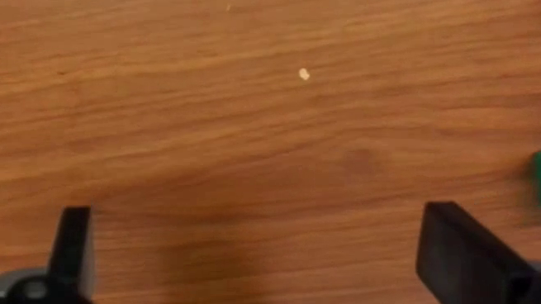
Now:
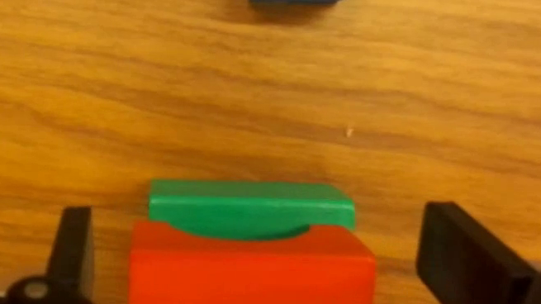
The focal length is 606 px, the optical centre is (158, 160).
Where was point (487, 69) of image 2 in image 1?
out of view
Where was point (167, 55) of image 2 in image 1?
[528, 67]
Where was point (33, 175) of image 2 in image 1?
[444, 171]
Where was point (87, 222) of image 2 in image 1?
on the gripper
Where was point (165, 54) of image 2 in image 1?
[527, 66]
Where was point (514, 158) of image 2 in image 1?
out of view
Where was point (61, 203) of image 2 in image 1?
[468, 185]
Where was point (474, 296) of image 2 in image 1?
on the gripper
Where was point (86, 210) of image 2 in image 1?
on the gripper
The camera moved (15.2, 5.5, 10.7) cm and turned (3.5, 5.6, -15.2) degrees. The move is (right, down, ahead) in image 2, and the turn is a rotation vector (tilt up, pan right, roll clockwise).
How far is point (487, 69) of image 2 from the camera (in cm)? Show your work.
In image 1: out of view, so can't triangulate
Depth ≈ 20.6 cm
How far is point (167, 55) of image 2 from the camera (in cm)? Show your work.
In image 1: (528, 67)
Lens distortion: small
Without the rotation = (528, 67) rotated by (-3.5, -5.6, 15.2) degrees = (457, 195)
Disparity in x = 457 - 167 = 290 px
Pixels from centre = 457 - 158 = 299 px
Depth = (focal length × move right - pixels from centre × move ahead) / disparity = (606 × 15.2 - 299 × 10.7) / 290 = (9211.2 - 3199.3) / 290 = 6011.9 / 290 = 20.7 cm
